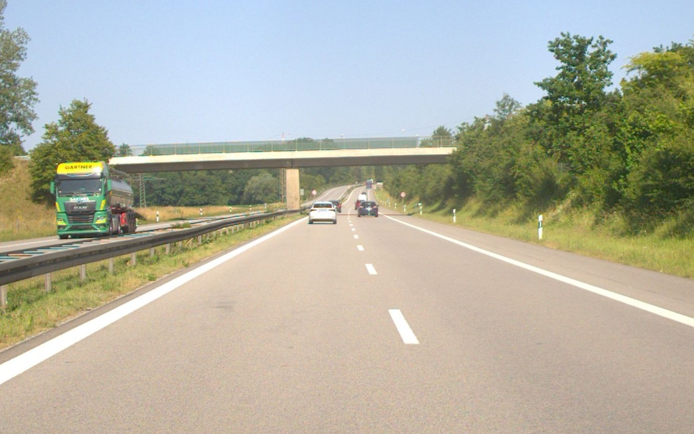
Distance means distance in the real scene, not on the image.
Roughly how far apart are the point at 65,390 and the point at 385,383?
2.57m

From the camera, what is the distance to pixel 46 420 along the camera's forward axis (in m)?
12.2

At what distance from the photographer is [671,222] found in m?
61.5

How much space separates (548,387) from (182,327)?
731 centimetres

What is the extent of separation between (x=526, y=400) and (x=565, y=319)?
360 inches

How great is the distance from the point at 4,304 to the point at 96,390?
33.3 feet

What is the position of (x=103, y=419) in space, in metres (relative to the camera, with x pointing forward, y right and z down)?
(12.42, -1.68, 1.39)

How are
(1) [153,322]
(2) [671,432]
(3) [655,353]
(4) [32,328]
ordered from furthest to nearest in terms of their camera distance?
(1) [153,322] → (4) [32,328] → (3) [655,353] → (2) [671,432]

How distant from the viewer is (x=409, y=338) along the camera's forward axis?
19.3m

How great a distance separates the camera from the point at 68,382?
48.4ft

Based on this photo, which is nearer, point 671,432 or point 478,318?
point 671,432

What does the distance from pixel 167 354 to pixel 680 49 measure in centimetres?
6257

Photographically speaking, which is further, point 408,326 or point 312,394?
point 408,326

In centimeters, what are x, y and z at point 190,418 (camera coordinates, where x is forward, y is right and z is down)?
(1241, -108, 138)

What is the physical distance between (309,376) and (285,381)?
1.95 ft

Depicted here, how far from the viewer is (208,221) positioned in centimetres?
5681

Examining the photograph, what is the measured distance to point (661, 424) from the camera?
12.1m

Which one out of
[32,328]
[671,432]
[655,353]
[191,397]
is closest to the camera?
[671,432]

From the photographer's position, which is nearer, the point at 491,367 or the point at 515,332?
the point at 491,367

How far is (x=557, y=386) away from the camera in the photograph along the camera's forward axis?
14.6m

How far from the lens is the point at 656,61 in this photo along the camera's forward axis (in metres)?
77.4

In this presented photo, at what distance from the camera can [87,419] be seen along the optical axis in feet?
40.1

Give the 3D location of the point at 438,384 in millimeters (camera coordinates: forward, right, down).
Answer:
(14611, 745, 1356)
